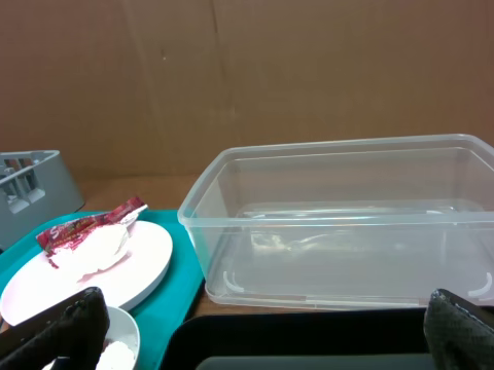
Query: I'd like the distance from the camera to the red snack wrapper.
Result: 42.7 centimeters
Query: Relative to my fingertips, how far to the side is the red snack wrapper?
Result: 25.8 centimeters to the left
